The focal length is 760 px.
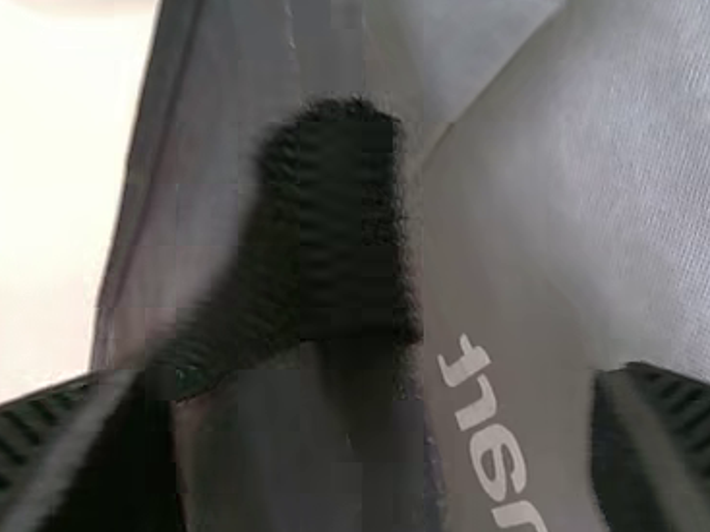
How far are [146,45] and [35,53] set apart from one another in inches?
2.86

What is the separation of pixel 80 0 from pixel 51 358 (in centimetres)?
26.8

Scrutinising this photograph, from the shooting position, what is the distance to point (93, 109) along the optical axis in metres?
0.543

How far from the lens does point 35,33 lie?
1.824ft

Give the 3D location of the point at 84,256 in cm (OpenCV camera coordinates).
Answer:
(-17.0, -0.5, 49.8)

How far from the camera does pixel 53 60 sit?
551 mm

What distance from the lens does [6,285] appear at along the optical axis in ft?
1.561

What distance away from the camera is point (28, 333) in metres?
0.467

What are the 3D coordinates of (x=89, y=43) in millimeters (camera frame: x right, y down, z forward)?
(-184, -154, 565)

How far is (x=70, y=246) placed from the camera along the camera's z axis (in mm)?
498

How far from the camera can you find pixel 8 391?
450mm

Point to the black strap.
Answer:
[337, 223]

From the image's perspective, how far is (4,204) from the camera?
1.632 feet
